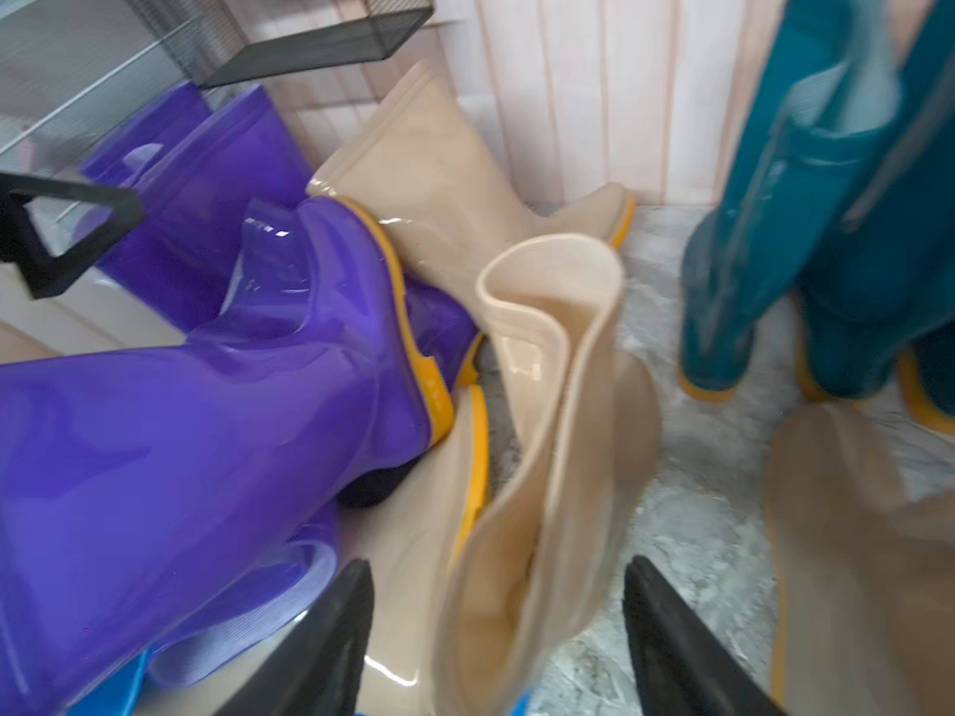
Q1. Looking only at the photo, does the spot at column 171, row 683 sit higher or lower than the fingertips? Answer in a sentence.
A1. In the photo, the spot at column 171, row 683 appears lower than the fingertips.

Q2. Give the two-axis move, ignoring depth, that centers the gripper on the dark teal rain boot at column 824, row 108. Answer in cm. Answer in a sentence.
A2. Shift it 14.4 cm right and 10.0 cm up.

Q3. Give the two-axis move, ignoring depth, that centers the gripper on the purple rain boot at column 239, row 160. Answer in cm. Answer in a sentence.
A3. Shift it 25.7 cm left and 7.1 cm up.

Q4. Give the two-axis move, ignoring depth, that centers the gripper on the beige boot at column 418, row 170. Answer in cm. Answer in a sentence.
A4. Shift it 8.3 cm left and 6.3 cm up.

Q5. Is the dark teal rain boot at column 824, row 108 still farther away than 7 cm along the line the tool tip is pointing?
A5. Yes.

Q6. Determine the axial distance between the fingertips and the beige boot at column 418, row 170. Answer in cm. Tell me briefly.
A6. 35.7 cm forward.

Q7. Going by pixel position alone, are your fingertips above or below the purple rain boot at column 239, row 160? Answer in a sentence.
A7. In the image, the fingertips are below the purple rain boot at column 239, row 160.

